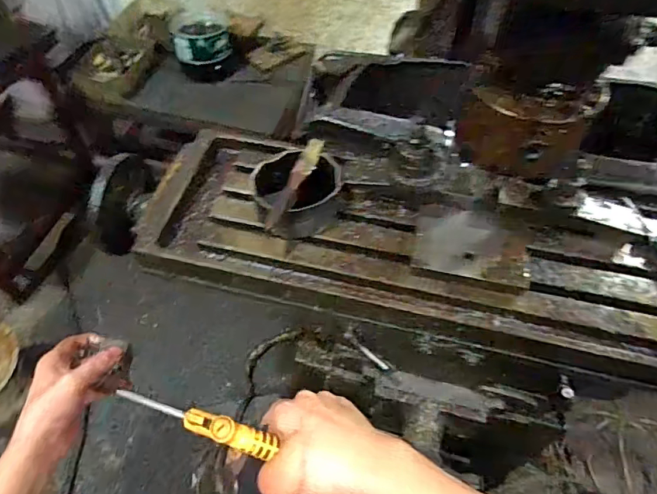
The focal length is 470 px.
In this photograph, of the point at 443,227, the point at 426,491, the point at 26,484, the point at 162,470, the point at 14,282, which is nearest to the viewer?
the point at 426,491

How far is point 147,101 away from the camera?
1473 millimetres

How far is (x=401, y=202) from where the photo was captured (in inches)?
24.11

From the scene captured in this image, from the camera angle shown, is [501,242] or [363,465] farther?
[501,242]

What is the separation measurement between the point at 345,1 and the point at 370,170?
4.161ft

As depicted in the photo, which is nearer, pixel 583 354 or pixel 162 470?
pixel 583 354

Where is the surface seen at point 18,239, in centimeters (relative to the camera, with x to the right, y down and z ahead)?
(-105.9, -2.7, 150.8)

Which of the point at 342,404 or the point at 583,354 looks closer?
the point at 342,404

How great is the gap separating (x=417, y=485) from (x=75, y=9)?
2.16 meters

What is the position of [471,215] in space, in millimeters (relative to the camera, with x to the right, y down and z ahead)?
(177, -39, 601)

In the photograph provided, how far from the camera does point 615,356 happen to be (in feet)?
1.77

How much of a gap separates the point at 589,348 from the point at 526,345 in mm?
64

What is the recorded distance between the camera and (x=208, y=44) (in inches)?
55.86

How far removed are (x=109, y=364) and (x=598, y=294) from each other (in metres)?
0.54

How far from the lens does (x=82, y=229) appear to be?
5.388ft

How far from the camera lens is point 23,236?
4.990ft

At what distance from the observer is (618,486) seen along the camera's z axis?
1.25 metres

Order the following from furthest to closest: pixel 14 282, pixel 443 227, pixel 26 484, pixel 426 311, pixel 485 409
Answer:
pixel 14 282, pixel 485 409, pixel 443 227, pixel 426 311, pixel 26 484

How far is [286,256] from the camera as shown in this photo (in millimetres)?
579

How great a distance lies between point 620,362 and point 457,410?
0.21 m

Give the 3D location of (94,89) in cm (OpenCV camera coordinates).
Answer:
(-72.7, -48.8, 138.5)

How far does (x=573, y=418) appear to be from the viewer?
1.31 metres

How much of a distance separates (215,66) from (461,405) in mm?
1276
